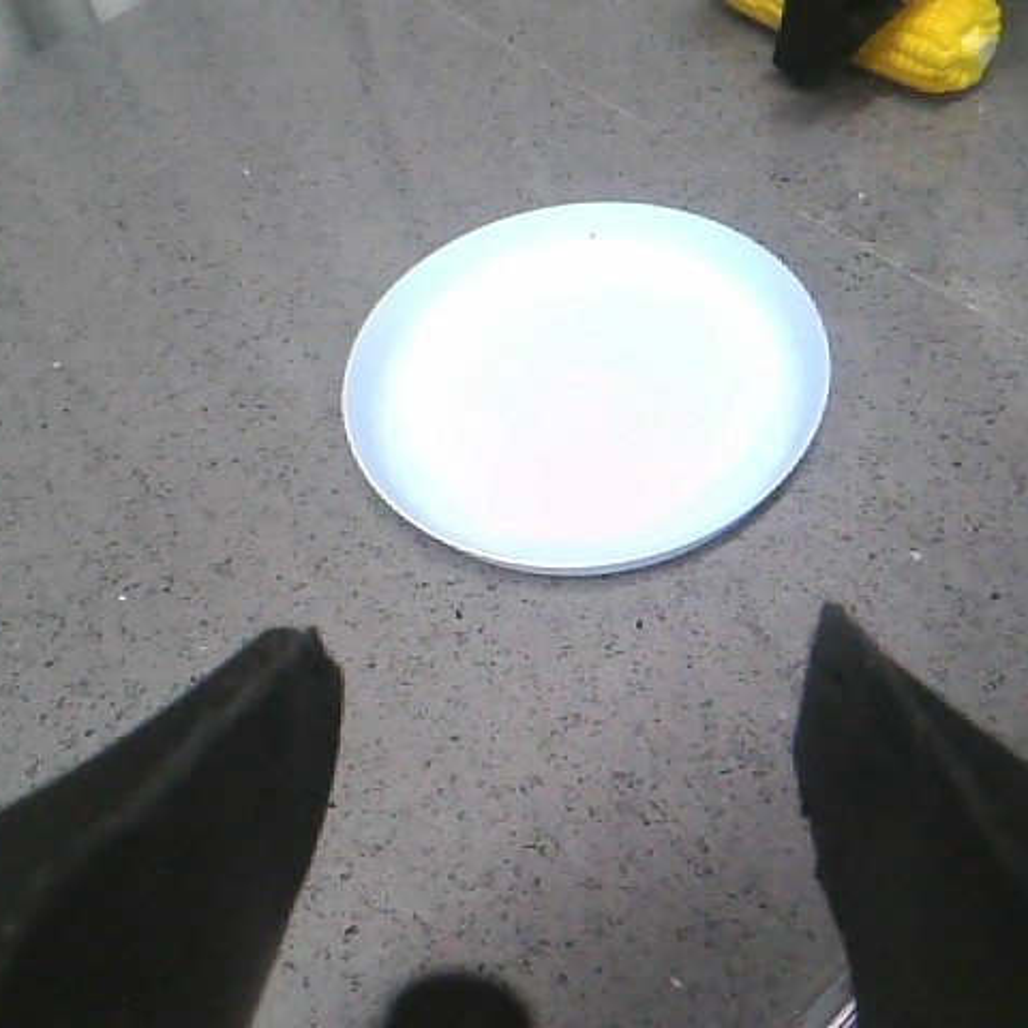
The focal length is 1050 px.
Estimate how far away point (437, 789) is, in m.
0.322
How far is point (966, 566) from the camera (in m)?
0.350
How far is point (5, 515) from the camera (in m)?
0.408
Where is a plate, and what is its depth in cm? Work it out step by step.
Pixel: (590, 384)
Opposite edges: (343, 388), (827, 388)
Size in pixels = 827 − 343 = 484 px
Physical size ≈ 18.2 cm
Distance from the camera = focal length × physical size / size in pixels = 1050 × 18.2 / 484 = 39.5 cm
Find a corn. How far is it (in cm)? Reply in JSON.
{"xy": [936, 48], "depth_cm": 47.5}
